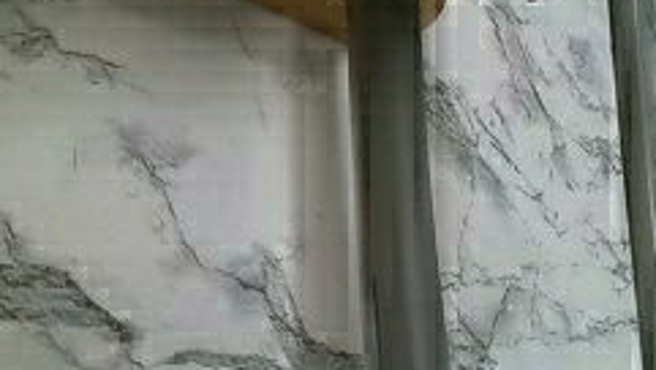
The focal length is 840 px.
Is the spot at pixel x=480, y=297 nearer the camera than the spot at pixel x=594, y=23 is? yes
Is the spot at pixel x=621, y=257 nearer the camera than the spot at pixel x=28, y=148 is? no
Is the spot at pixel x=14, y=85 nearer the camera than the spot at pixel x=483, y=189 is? yes
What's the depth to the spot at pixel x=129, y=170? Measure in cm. 18.2cm
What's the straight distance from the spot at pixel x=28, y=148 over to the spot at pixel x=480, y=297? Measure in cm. 13.8cm
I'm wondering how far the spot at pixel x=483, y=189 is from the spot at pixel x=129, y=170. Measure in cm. 11.7cm
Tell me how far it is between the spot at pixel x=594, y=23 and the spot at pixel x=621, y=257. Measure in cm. 8.7cm
